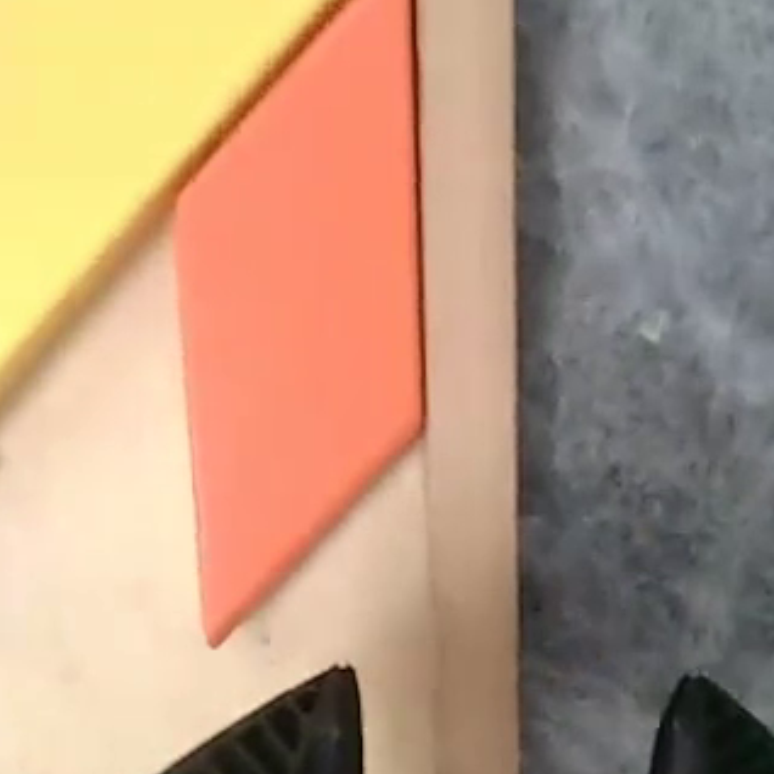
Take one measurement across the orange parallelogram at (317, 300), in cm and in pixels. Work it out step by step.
Actual span ~ 2.6 cm
Edge pixels: (180, 303), (423, 298)
Span in the image = sqrt((423 - 180)**2 + (303 - 298)**2) = 243 px
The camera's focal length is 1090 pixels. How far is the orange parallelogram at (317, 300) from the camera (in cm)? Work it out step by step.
Depth = focal length * actual span / span in the image = 1090 * 2.6 / 243 = 11.7 cm
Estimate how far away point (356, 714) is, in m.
0.12
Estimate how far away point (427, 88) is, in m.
0.11
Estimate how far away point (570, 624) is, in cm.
13.5
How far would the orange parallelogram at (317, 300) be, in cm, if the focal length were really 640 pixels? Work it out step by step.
Depth = focal length * actual span / span in the image = 640 * 2.6 / 243 = 6.8 cm
